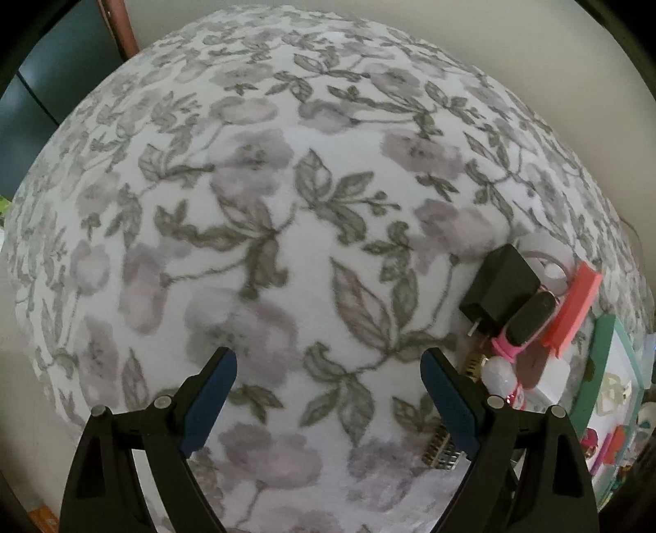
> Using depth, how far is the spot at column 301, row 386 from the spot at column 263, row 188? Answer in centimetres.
roughly 13.1 centimetres
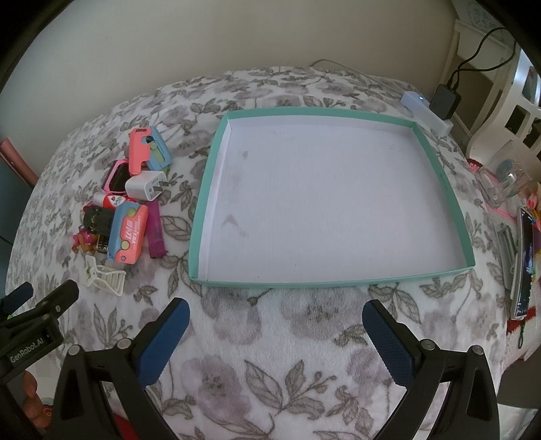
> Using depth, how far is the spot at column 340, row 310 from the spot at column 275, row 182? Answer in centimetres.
roughly 15.1 centimetres
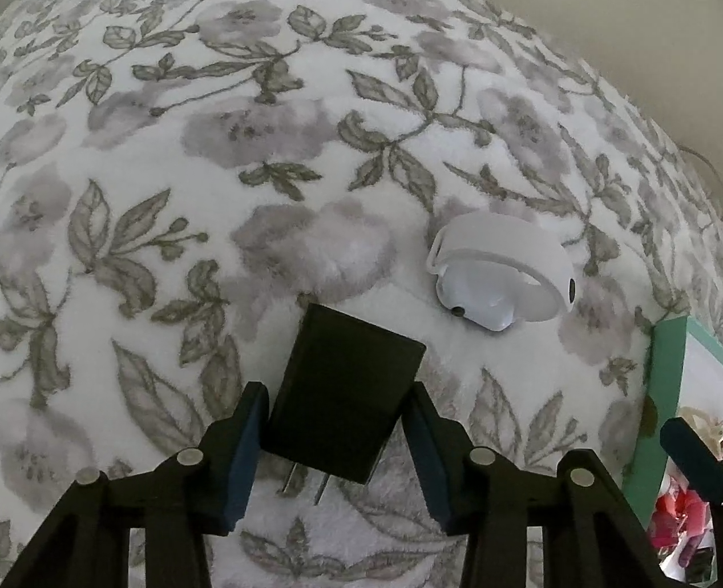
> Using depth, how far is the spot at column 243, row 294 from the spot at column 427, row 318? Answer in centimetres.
roughly 7.8 centimetres
